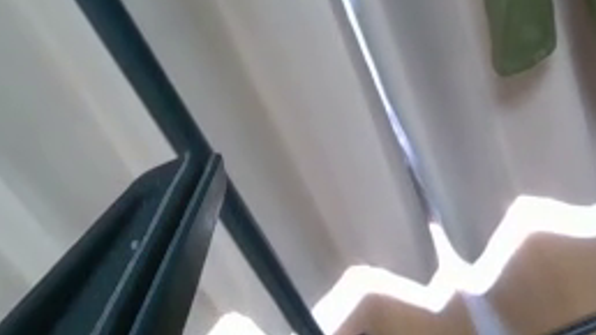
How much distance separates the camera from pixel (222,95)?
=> roughly 84.7 centimetres
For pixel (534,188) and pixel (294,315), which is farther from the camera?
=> pixel (534,188)
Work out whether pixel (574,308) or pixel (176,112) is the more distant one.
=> pixel (574,308)
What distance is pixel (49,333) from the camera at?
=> roughly 10.9 centimetres
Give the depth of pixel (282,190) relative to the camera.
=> roughly 95.2 centimetres
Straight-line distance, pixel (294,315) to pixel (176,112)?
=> roughly 22.7 centimetres
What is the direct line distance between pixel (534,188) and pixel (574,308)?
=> roughly 17.3 centimetres
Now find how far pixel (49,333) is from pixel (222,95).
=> roughly 74.6 centimetres
